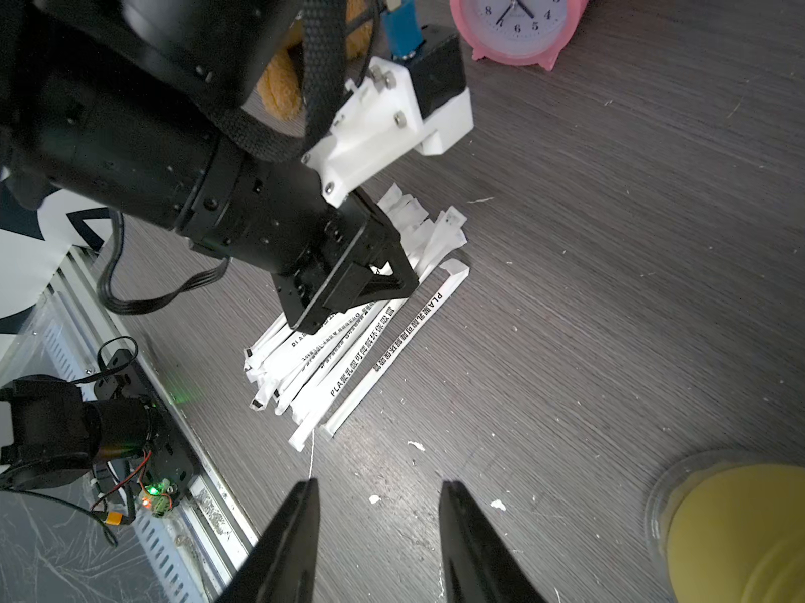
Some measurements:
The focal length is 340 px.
Would the yellow cup have to shift right in the image to move horizontally toward the pink alarm clock?
=> no
If the pink alarm clock drifted to the left in the image and the yellow cup didn't move, would the two get closer horizontally?
=> no
